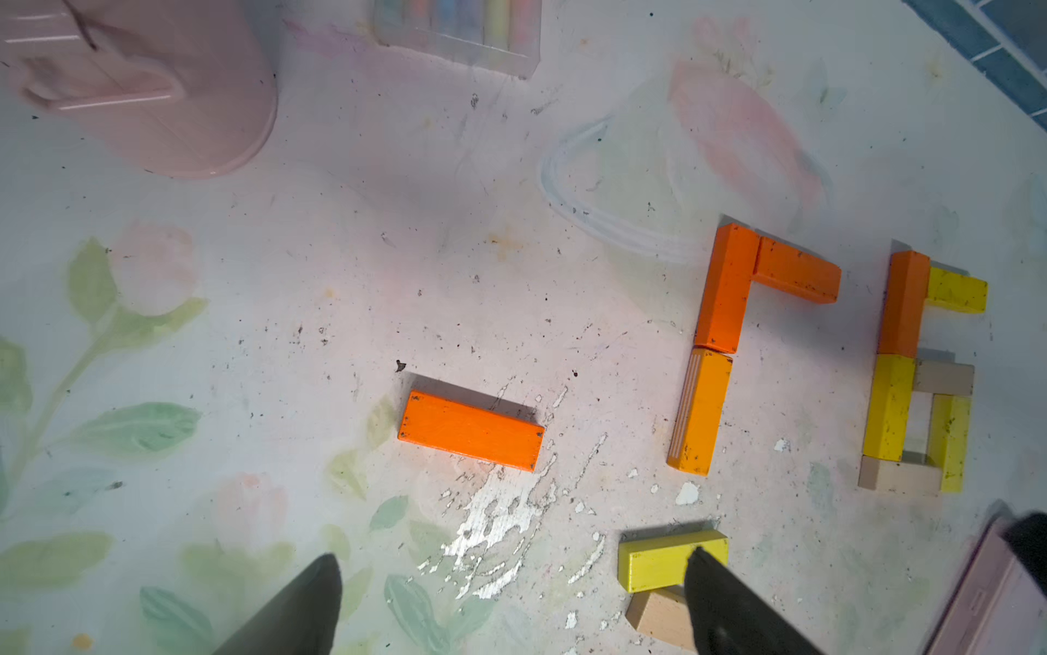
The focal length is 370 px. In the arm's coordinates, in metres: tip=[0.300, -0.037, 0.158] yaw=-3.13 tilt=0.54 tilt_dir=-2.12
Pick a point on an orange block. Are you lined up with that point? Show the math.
Orange block: pixel (441, 424)
Spot straight below the gripper: (445, 435)
Gap right in the image ≈ -0.002 m
Gap up in the image ≈ 0.007 m
Image right, in the arm's axes = (cos(yaw), sin(yaw)) = (cos(-3.13), sin(-3.13)) = (-1.000, -0.012)
Image up, in the arm's axes = (-sin(yaw), cos(yaw)) = (0.012, -1.000)
Move = gap right * image right + gap up * image up = -0.002 * (-1.000, -0.012) + 0.007 * (0.012, -1.000) = (0.002, -0.007) m
New position = tip + move = (0.300, -0.037) + (0.002, -0.007) = (0.302, -0.044) m
Distance to move = sqrt(0.002^2 + (-0.007)^2) = 0.007 m
Lined up (within 0.02 m)? 0.007 < 0.02, so yes
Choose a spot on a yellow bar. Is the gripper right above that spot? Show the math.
Yellow bar: pixel (652, 560)
Spot straight below the gripper: (445, 435)
Gap right in the image ≈ 0.149 m
Gap up in the image ≈ -0.097 m
Image right, in the arm's axes = (cos(yaw), sin(yaw)) = (cos(-3.13), sin(-3.13)) = (-1.000, -0.012)
Image up, in the arm's axes = (-sin(yaw), cos(yaw)) = (0.012, -1.000)
Move = gap right * image right + gap up * image up = 0.149 * (-1.000, -0.012) + (-0.097) * (0.012, -1.000) = (-0.150, 0.095) m
New position = tip + move = (0.300, -0.037) + (-0.150, 0.095) = (0.150, 0.058) m
Distance to move = sqrt((-0.150)^2 + 0.095^2) = 0.178 m
Lined up (within 0.02 m)? 0.178 >= 0.02, so no
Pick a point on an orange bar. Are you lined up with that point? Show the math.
Orange bar: pixel (790, 271)
Spot straight below the gripper: (445, 435)
Gap right in the image ≈ 0.273 m
Gap up in the image ≈ 0.104 m
Image right, in the arm's axes = (cos(yaw), sin(yaw)) = (cos(-3.13), sin(-3.13)) = (-1.000, -0.012)
Image up, in the arm's axes = (-sin(yaw), cos(yaw)) = (0.012, -1.000)
Move = gap right * image right + gap up * image up = 0.273 * (-1.000, -0.012) + 0.104 * (0.012, -1.000) = (-0.272, -0.107) m
New position = tip + move = (0.300, -0.037) + (-0.272, -0.107) = (0.028, -0.144) m
Distance to move = sqrt((-0.272)^2 + (-0.107)^2) = 0.292 m
Lined up (within 0.02 m)? 0.292 >= 0.02, so no
